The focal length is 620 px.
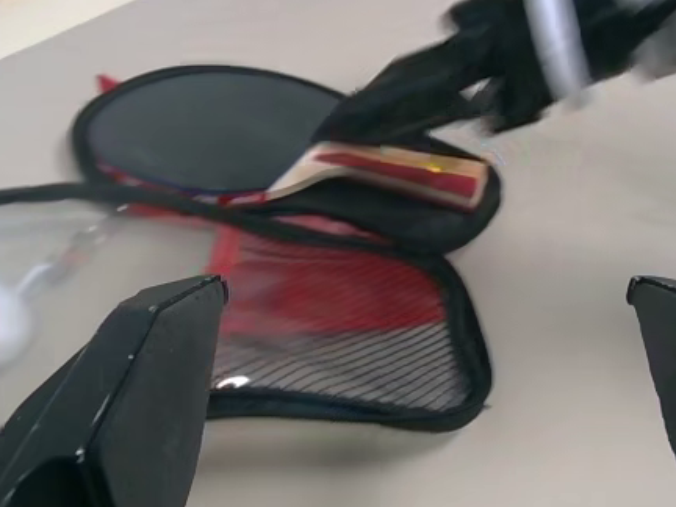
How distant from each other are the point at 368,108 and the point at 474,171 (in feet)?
0.233

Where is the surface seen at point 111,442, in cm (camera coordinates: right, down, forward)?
(-2.2, 1.9, 6.3)

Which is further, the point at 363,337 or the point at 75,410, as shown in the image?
the point at 363,337

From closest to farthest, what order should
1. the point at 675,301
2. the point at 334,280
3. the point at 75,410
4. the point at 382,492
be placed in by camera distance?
the point at 75,410, the point at 675,301, the point at 382,492, the point at 334,280

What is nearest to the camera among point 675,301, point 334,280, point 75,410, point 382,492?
point 75,410

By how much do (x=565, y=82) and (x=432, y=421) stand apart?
145 mm

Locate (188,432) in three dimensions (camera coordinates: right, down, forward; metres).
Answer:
(-0.020, 0.024, 0.085)

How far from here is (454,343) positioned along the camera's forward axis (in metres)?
0.270

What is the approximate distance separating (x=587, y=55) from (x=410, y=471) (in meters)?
0.180

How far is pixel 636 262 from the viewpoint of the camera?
1.069 ft

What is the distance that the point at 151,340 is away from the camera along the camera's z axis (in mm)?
74

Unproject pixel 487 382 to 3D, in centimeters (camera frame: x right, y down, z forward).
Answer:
(6.0, 5.2, 24.7)

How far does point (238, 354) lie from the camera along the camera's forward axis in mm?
264

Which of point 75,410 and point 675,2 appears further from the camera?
point 675,2

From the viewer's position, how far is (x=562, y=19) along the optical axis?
0.238 m

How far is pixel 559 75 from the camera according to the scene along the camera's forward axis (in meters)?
0.246

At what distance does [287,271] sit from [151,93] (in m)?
0.219

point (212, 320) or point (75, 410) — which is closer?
point (75, 410)

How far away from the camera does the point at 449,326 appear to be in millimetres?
278

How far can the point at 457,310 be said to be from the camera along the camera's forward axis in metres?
0.282

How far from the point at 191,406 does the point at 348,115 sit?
266 millimetres

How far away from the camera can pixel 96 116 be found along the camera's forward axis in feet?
1.368

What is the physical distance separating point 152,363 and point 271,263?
23.3 cm
